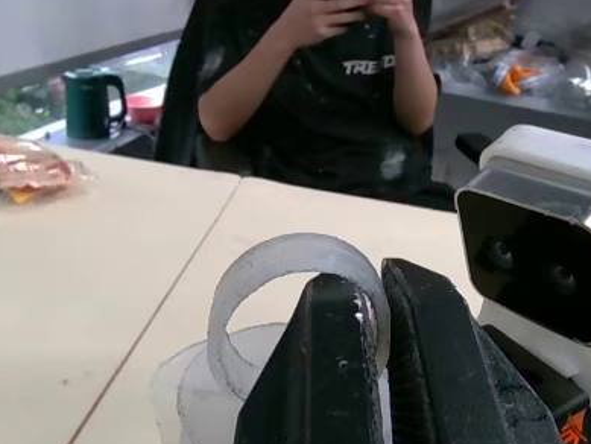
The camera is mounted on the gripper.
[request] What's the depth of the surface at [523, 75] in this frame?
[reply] The depth is 144.7 cm.
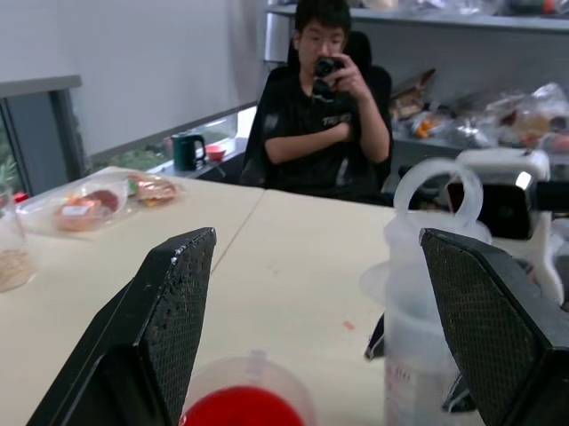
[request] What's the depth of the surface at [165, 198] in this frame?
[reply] The depth is 64.6 cm.
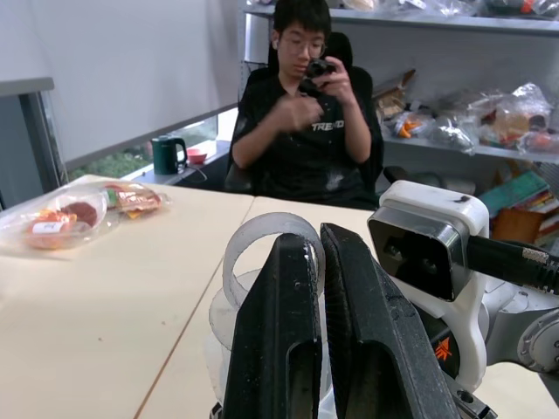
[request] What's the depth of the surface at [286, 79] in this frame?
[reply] The depth is 97.8 cm.
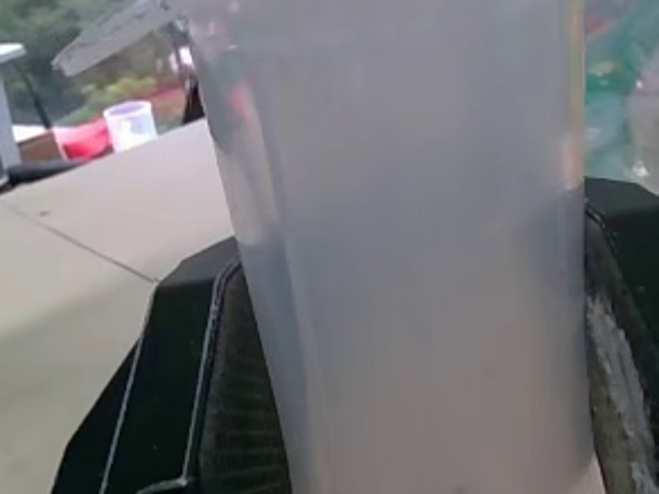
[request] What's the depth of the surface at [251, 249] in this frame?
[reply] The depth is 8.0 cm.
